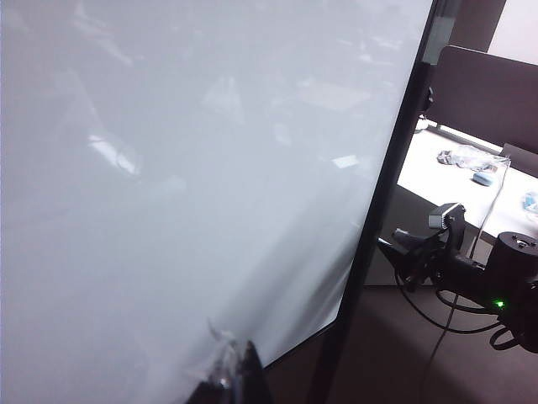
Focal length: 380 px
- Is the whiteboard near <195, 145> within 0.04 meters of the gripper's line of approach?
A: Yes
B: No
- B
- Along the approach vector, what's the offset from the TCP to the whiteboard near <195, 145>?
A: 0.057 meters
B: 0.542 meters
C: 0.256 meters
D: 0.121 meters
- C
